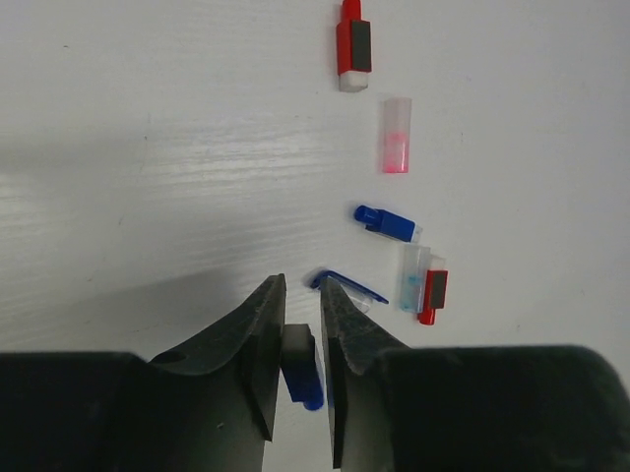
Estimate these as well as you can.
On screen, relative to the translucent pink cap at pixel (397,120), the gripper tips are lower.
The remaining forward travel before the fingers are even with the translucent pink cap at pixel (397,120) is 0.093 meters.
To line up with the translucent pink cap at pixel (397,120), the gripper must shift right.
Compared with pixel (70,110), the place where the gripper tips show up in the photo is lower.
